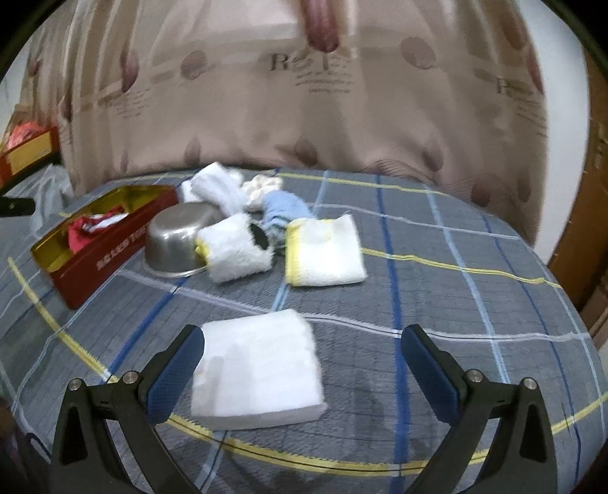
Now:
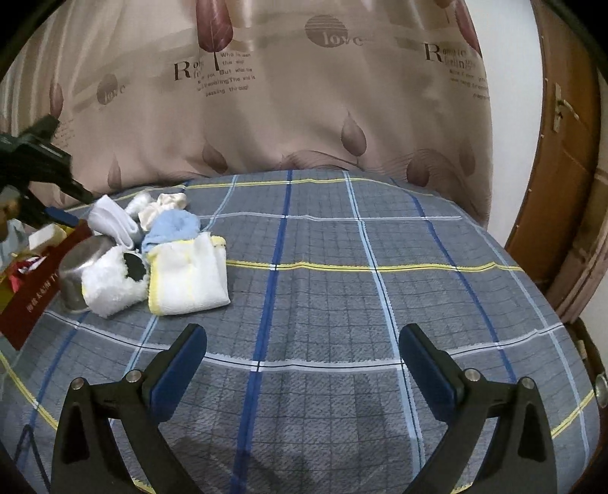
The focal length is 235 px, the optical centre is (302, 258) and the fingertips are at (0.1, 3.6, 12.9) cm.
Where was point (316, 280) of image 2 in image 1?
[425, 271]
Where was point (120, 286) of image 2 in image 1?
[251, 252]
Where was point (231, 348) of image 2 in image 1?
[374, 318]
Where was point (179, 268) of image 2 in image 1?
[321, 242]
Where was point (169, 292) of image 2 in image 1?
[312, 263]
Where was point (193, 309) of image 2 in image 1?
[334, 282]
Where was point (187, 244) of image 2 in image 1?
[326, 223]
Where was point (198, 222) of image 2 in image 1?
[307, 207]
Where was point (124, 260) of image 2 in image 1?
[250, 228]
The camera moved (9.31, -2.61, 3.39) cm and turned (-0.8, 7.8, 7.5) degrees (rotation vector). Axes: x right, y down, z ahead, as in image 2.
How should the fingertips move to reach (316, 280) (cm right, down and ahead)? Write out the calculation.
Match in image 1: (425, 271)
Lens distortion: too large to triangulate
Estimated depth: about 22.3 cm
Right of the camera = (x - centre x) * depth / focal length = (316 - 302) * 22.3 / 235 = 1.3 cm
Down from the camera = (y - centre y) * depth / focal length = (280 - 258) * 22.3 / 235 = 2.1 cm
Offset = (right, down, depth) - fingertips = (1.3, 2.1, 22.3) - (0.1, 3.6, 12.9) = (1.2, -1.5, 9.4) cm
If I closed now, would that point be between the fingertips? no
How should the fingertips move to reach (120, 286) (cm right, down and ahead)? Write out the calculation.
Match in image 1: (251, 252)
Lens distortion: too large to triangulate
Estimated depth: about 16.8 cm
Right of the camera: about -16.8 cm
Down from the camera: about 2.6 cm
Offset = (right, down, depth) - fingertips = (-16.8, 2.6, 16.8) - (0.1, 3.6, 12.9) = (-16.9, -1.0, 3.9) cm
If I closed now, would that point be between the fingertips? no
